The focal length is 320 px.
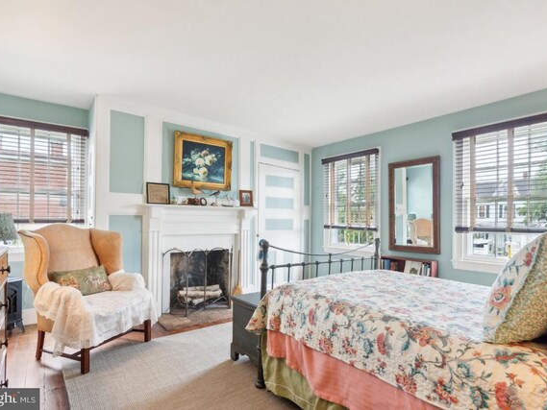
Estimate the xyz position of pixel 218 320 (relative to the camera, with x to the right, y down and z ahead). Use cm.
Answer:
(-63, 133, 372)

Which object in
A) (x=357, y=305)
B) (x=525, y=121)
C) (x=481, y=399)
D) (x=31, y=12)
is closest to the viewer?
(x=481, y=399)

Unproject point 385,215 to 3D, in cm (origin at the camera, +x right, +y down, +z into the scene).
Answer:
(157, 15, 444)

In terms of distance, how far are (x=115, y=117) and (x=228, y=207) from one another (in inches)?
67.3

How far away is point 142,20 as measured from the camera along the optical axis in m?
2.15

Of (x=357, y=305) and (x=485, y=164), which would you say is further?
(x=485, y=164)

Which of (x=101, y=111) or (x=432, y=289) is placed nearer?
(x=432, y=289)

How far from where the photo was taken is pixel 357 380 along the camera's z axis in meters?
1.56

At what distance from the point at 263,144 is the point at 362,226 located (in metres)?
1.96

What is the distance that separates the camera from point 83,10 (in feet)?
6.71

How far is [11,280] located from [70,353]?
1.11 m

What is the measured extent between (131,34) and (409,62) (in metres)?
2.15

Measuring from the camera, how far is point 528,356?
1102 mm

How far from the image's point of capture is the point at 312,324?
1.82m

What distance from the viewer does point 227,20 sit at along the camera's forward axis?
2.12 meters

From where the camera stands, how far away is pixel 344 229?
511 cm

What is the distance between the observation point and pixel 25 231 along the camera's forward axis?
2.76 meters

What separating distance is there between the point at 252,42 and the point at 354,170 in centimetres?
300

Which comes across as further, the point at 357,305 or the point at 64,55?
the point at 64,55

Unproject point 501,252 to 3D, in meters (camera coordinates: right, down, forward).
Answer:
(2.45, 0.51, 3.39)

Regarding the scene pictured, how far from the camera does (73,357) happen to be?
243 centimetres

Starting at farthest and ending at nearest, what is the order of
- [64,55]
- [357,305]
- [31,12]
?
[64,55]
[31,12]
[357,305]

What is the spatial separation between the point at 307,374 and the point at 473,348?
936 mm
